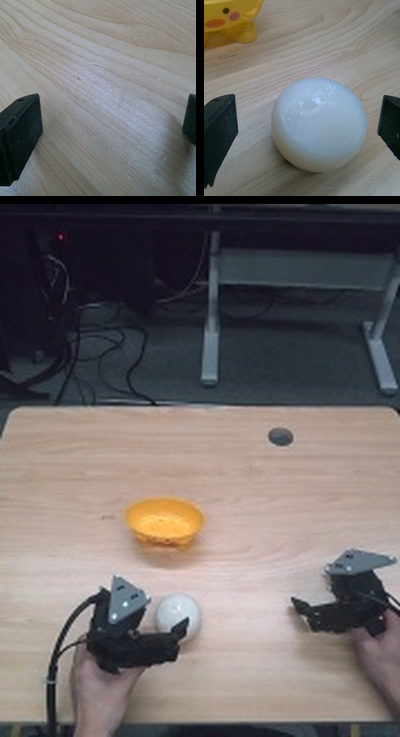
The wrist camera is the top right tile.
width of the ball at [320, 123]:
6.2 centimeters
range to the ball at [320, 123]:
11.4 centimeters
